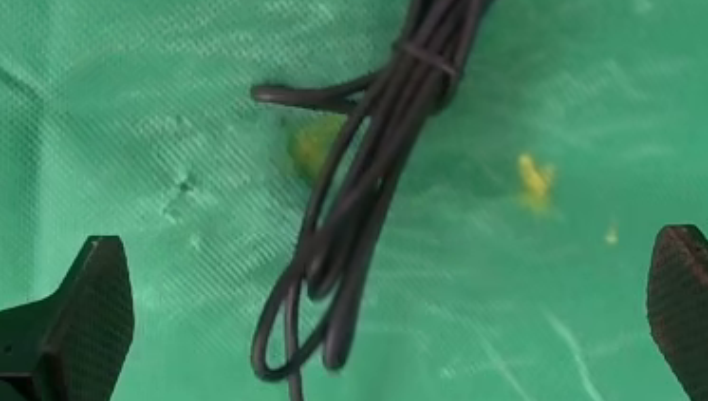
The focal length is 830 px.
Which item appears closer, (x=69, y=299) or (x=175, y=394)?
(x=69, y=299)

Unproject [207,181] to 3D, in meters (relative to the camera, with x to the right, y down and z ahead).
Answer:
(-0.032, -0.004, 0.181)

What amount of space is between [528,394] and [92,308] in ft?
0.42

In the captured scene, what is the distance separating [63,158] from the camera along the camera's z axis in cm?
17.3

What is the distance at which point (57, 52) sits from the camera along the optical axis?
0.17m

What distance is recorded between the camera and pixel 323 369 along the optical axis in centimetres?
20.2

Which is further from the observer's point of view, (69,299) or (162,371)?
(162,371)

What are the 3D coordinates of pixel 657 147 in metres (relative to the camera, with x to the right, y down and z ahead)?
(0.073, -0.013, 0.202)

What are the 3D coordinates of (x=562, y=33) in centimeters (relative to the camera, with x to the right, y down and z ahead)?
(4.7, -3.8, 18.8)

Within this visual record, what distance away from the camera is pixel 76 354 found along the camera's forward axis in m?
0.12

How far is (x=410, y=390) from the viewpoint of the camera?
20.9 centimetres

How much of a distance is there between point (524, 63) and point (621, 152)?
3.4 cm

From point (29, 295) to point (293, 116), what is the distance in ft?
0.23

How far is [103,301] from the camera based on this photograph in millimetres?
134

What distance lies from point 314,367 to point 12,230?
77 mm

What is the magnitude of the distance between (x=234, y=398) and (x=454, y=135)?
0.08 metres

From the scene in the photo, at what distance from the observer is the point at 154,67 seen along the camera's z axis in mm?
171

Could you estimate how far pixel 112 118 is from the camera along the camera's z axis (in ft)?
0.57

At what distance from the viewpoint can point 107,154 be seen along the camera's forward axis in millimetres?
175

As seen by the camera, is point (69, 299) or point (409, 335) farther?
point (409, 335)

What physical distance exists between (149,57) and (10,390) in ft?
0.29
